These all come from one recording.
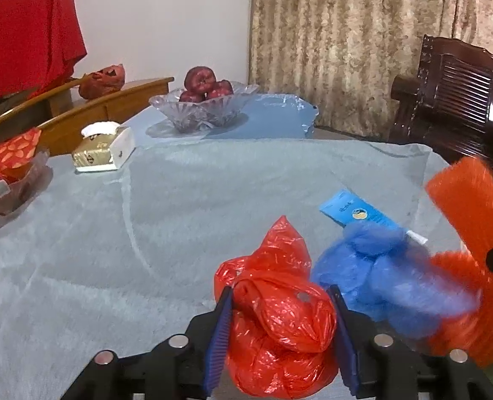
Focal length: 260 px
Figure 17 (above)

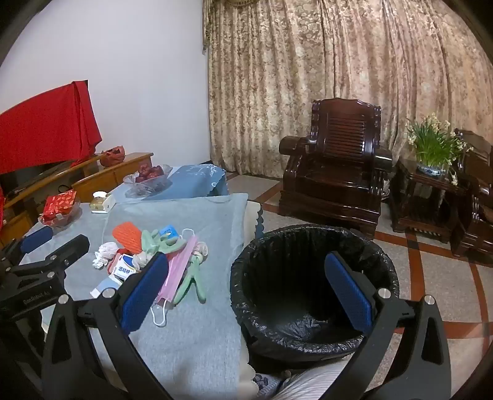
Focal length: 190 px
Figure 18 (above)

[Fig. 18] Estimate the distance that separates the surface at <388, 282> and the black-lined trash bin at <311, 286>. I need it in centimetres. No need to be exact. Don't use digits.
Twenty-four centimetres.
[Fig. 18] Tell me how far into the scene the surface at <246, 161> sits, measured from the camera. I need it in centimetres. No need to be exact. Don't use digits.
Two hundred fifty-one centimetres.
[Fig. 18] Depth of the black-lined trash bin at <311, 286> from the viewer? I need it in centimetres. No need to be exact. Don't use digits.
Forty-seven centimetres.
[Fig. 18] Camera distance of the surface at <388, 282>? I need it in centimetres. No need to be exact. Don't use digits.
Twenty-seven centimetres.
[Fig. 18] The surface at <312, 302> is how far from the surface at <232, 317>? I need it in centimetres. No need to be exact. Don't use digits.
Twenty-nine centimetres.
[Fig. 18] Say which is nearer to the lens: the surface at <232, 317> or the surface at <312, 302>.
The surface at <232, 317>.
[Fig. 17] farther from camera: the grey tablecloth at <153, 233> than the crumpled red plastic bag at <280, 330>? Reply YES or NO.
YES.
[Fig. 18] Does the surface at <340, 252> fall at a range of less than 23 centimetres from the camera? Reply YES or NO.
NO.
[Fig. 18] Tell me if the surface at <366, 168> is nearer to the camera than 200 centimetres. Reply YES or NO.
YES.
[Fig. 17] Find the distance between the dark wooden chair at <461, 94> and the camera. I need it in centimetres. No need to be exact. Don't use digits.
One hundred fourteen centimetres.
